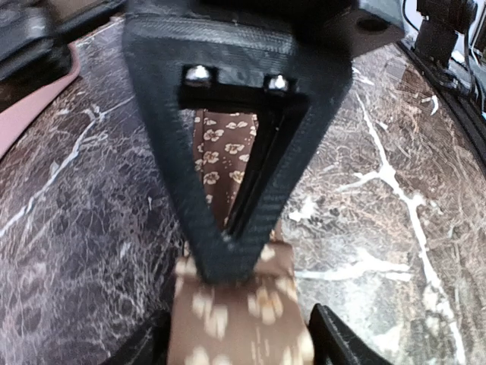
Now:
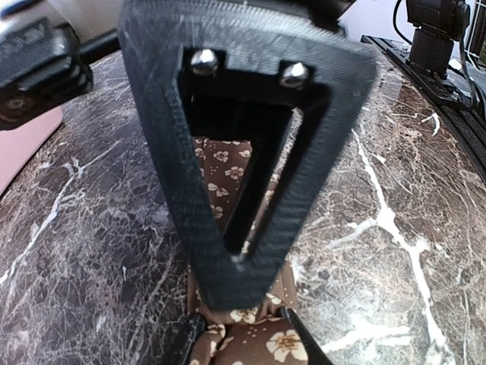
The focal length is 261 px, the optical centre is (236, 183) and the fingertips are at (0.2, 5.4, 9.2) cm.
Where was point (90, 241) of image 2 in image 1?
[114, 176]
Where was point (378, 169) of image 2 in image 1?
[381, 133]
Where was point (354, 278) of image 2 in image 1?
[360, 218]
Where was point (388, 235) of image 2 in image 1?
[389, 187]
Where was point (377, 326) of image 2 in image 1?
[381, 261]
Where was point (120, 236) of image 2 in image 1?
[145, 171]
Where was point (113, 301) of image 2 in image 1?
[138, 228]
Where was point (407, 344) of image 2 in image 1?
[407, 280]
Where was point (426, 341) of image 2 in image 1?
[423, 281]
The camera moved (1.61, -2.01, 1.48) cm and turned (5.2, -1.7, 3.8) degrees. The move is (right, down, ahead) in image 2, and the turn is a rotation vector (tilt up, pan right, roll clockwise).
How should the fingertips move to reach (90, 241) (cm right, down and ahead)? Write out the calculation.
Same point in image 1: (114, 176)
Lens distortion: too large to triangulate
Estimated depth ~ 13.4 cm
Right of the camera ~ -8.5 cm
Down from the camera ~ 3.4 cm
From the fingertips = (right, down, depth) - fingertips = (-8.5, 3.4, 13.4) - (0.2, 5.4, 9.2) = (-8.7, -2.0, 4.2) cm
Between the fingers? no
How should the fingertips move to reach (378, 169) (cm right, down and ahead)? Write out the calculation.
Same point in image 1: (381, 133)
Lens distortion: too large to triangulate
Estimated depth ~ 16.5 cm
Right of the camera ~ 10.0 cm
Down from the camera ~ -1.0 cm
From the fingertips = (right, down, depth) - fingertips = (10.0, -1.0, 16.5) - (0.2, 5.4, 9.2) = (9.8, -6.4, 7.3) cm
Between the fingers? no
